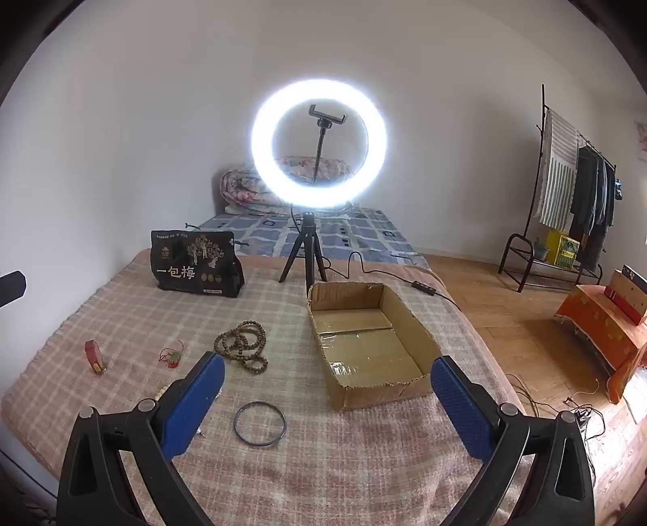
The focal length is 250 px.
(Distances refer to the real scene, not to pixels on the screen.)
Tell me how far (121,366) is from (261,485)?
31.2 centimetres

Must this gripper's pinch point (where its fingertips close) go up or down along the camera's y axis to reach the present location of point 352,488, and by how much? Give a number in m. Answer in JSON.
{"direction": "down", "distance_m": 0.200}

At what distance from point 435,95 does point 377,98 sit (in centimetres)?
46.2

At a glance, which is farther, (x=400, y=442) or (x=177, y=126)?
(x=177, y=126)

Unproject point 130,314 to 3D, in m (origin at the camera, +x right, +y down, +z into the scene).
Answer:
(-0.433, 0.075, 0.425)

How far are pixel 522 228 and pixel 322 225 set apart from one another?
1.97 metres

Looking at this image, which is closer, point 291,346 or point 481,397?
point 481,397

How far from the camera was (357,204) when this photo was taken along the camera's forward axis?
1782 mm

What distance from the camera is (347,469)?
232mm

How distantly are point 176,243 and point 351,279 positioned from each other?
458 millimetres

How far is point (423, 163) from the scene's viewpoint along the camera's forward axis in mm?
1614

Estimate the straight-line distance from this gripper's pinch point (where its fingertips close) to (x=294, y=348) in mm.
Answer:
306

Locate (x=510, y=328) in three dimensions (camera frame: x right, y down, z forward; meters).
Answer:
(1.001, 0.255, 1.061)

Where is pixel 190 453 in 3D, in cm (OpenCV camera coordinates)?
(-16.7, 21.3, 21.8)

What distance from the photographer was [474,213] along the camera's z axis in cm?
176.5

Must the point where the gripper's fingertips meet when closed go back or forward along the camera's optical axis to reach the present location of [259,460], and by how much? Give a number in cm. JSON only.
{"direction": "forward", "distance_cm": 10.2}

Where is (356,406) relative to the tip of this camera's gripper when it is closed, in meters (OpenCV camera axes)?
(0.040, 0.131, 0.171)

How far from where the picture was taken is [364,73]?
1306 millimetres

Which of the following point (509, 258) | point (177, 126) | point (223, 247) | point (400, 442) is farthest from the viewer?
point (509, 258)

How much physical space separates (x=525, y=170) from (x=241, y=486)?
8.597 feet

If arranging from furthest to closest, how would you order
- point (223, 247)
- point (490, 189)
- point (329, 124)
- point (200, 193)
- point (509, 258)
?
point (509, 258) → point (490, 189) → point (200, 193) → point (223, 247) → point (329, 124)

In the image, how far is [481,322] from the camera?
3.642 feet

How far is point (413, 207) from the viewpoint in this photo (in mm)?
1783

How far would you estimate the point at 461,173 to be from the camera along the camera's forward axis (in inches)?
63.95

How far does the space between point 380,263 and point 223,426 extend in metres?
0.66

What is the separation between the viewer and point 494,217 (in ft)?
5.78
